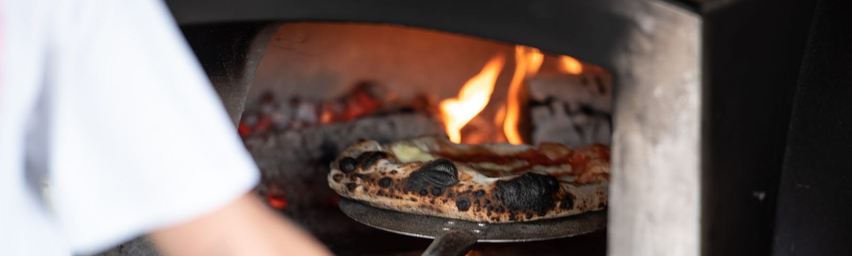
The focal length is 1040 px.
What is the length of the pizza seen at (474,177) at its widest or tallest, whichever is longer, in m? Round it. Return JSON.
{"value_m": 0.3}
Give your best guess for how wide the burning log seen at (571,108) is. Use m. Round it. Return JSON.
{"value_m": 0.1}
Of the two, the burning log seen at (571,108) and the pizza seen at (474,177), which is closest to the camera? Return JSON.
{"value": "pizza"}
